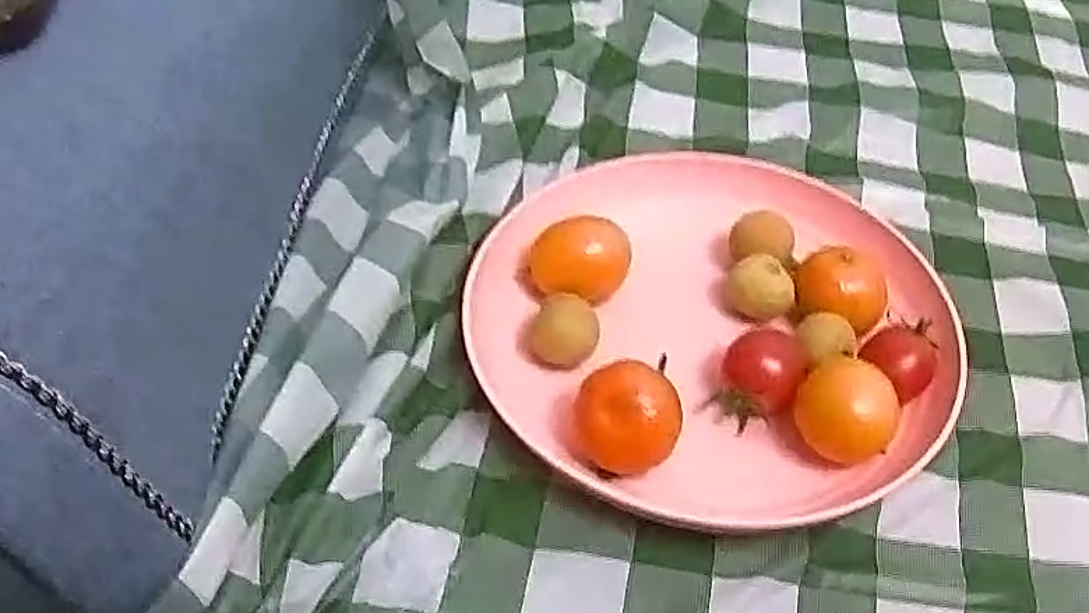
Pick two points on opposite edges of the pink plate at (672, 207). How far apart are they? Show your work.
Real span ≈ 19.7 cm
Edge pixels: (465, 288), (962, 395)
Apparent span = sqrt((962 - 465)^2 + (395 - 288)^2) = 508 px
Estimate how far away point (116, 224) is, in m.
0.292
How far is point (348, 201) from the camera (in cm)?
44.0
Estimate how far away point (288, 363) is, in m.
0.356
